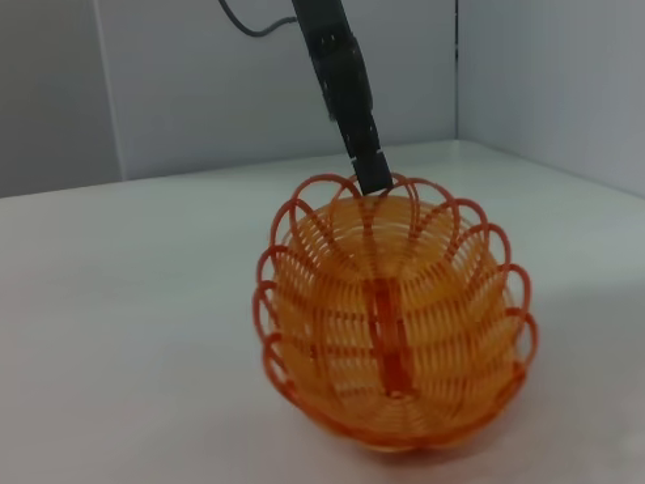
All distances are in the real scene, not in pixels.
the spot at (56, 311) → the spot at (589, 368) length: 32.1 centimeters
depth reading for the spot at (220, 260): 58.3 centimeters
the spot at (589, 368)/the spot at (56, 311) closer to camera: The spot at (589, 368)
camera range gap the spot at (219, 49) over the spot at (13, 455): 47.4 centimeters
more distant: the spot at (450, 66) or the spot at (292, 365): The spot at (450, 66)
